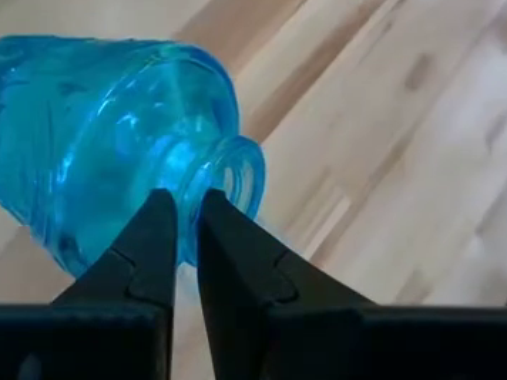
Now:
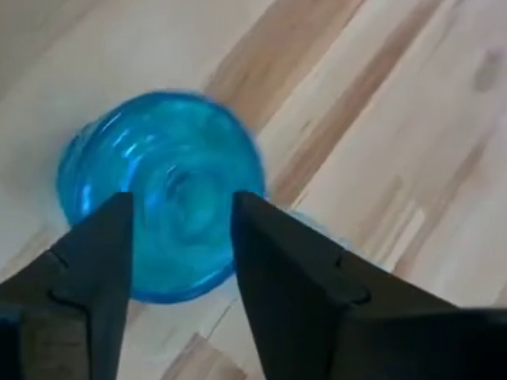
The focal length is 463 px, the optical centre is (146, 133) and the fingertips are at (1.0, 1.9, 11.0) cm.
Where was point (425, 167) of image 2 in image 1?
[353, 158]
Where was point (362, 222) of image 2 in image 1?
[291, 206]
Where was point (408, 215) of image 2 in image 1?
[333, 202]
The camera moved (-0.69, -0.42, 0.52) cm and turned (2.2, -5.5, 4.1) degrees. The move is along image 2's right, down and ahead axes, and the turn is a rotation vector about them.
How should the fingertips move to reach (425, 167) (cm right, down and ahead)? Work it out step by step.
In image 1: (353, 158)
Lens distortion: small, but there's too little parallax to triangulate reliably
Depth by eye: about 30.0 cm
Right of the camera = (x - centre x) * depth / focal length = (425 - 146) * 30.0 / 463 = 18.1 cm
Down from the camera = (y - centre y) * depth / focal length = (167 - 133) * 30.0 / 463 = 2.2 cm
From the fingertips = (right, down, depth) - fingertips = (18.1, 2.2, 30.0) - (1.0, 1.9, 11.0) = (17.1, 0.3, 19.0) cm
If I closed now, would that point be between the fingertips? no
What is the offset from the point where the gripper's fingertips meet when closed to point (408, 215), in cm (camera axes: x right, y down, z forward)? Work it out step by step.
In image 1: (333, 202)
Lens distortion: small, but there's too little parallax to triangulate reliably
Depth by eye: about 29.5 cm
Right of the camera = (x - centre x) * depth / focal length = (408 - 146) * 29.5 / 463 = 16.7 cm
Down from the camera = (y - centre y) * depth / focal length = (215 - 133) * 29.5 / 463 = 5.2 cm
From the fingertips = (right, down, depth) - fingertips = (16.7, 5.2, 29.5) - (1.0, 1.9, 11.0) = (15.7, 3.3, 18.5) cm
If I closed now, would that point be between the fingertips? no
